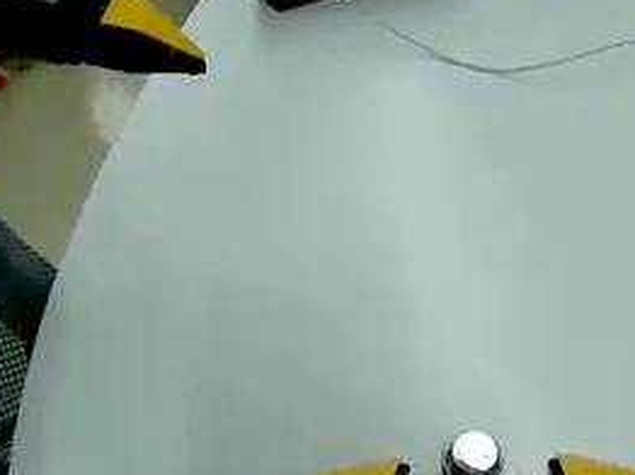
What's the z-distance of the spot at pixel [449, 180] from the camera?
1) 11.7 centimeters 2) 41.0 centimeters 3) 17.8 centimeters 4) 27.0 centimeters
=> 4)
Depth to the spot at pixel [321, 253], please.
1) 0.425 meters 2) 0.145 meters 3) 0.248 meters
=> 3)
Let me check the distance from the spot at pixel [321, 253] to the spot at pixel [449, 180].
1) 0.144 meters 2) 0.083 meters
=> 2)
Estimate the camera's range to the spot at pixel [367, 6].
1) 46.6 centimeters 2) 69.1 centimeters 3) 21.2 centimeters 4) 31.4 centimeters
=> 1)
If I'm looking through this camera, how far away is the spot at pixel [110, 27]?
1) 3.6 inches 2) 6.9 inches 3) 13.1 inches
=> 2)
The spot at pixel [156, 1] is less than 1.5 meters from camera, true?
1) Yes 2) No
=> 2)
